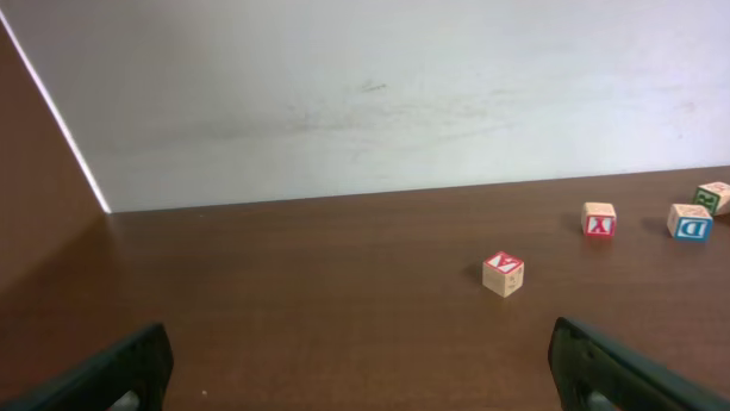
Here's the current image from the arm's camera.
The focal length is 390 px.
Please report the distance between the lens and the spot at (x=89, y=248). -> The depth at the spot at (x=89, y=248) is 0.603 metres.
Less than 1 metre between the lens and the spot at (x=285, y=173)? -> Yes.
Range to the spot at (x=23, y=18)? -> The depth at the spot at (x=23, y=18) is 0.565 metres.
I want to know how far the spot at (x=217, y=53) is from the camera. -> The spot at (x=217, y=53) appears at a camera distance of 0.568 metres.
How far is the spot at (x=23, y=18) to the spot at (x=217, y=53)? -> The spot at (x=217, y=53) lies at a distance from the spot at (x=23, y=18) of about 0.293 metres.
Work out how far the spot at (x=311, y=178) is from the camera's viewpoint. -> The spot at (x=311, y=178) appears at a camera distance of 0.652 metres.
Which is farther out, the spot at (x=698, y=190) or the spot at (x=156, y=377)? -> Measured from the camera, the farther of the spot at (x=698, y=190) and the spot at (x=156, y=377) is the spot at (x=698, y=190).
